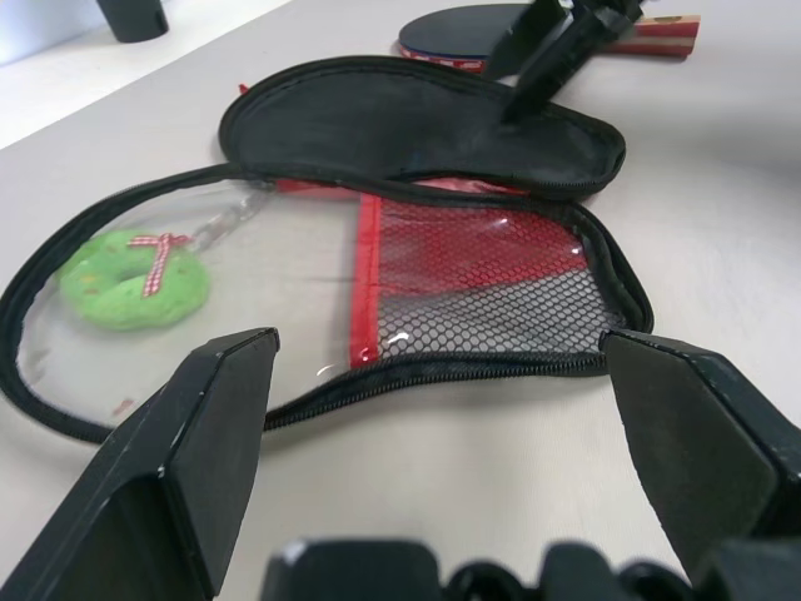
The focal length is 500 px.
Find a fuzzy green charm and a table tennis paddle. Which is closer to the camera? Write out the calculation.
Fuzzy green charm: pixel (104, 281), depth ≈ 22.3 cm
Table tennis paddle: pixel (452, 43), depth ≈ 40.4 cm
Compare the depths: 22.3 < 40.4
Closer: fuzzy green charm
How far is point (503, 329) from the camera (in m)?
0.19
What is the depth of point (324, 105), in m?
0.35
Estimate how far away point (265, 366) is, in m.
0.10
